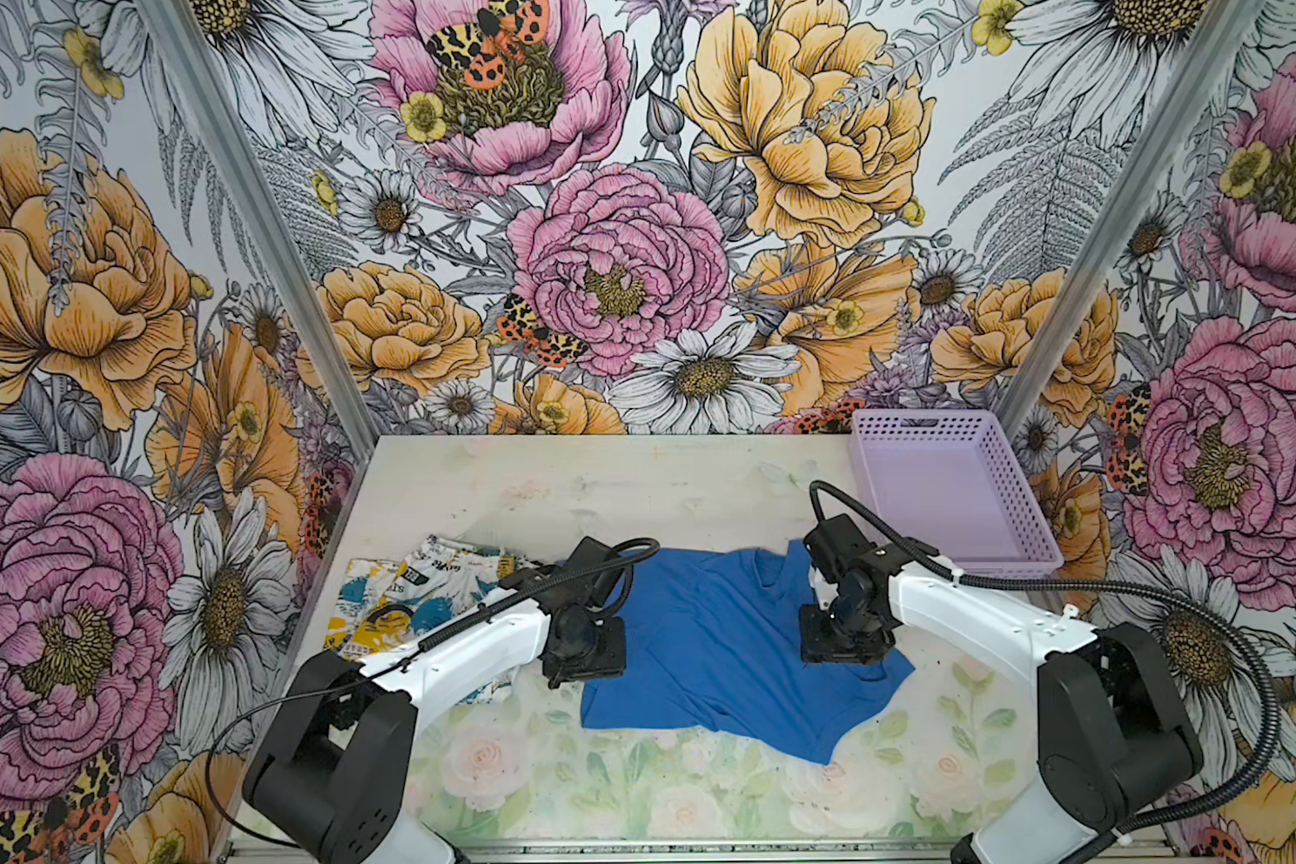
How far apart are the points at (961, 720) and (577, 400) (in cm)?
80.2
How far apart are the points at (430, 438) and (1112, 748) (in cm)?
113.7
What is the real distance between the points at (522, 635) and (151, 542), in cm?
47.7
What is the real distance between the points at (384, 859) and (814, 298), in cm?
93.2
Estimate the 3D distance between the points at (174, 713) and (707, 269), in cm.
91.7
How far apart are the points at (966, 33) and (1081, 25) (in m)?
0.131
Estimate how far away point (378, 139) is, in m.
0.872
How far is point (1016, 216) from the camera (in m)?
0.954
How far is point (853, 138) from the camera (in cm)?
87.7
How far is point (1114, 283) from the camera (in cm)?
97.6
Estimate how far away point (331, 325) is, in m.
1.082
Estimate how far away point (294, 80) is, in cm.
81.6
